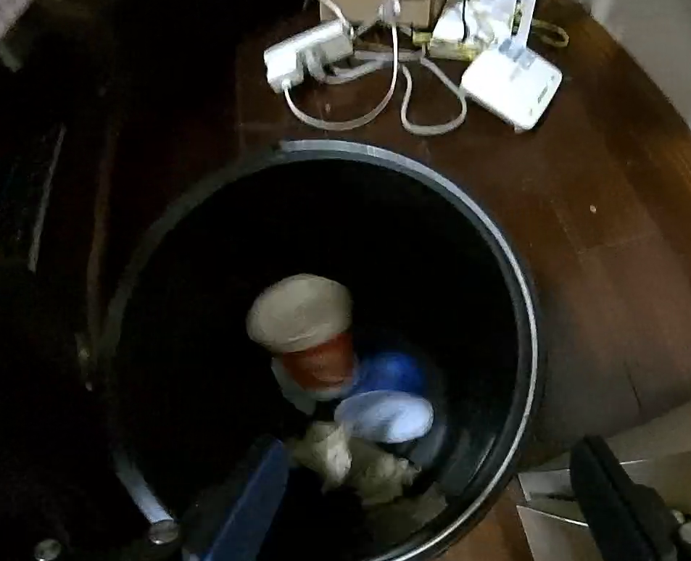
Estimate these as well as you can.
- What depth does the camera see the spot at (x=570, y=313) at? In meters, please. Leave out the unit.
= 0.439
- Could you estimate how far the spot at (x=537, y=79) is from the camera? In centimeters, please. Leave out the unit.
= 54.6
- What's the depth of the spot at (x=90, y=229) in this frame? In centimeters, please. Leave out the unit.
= 48.7
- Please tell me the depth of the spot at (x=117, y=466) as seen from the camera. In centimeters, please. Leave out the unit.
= 20.2
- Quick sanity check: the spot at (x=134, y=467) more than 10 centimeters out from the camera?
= yes
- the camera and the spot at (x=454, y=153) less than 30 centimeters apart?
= no
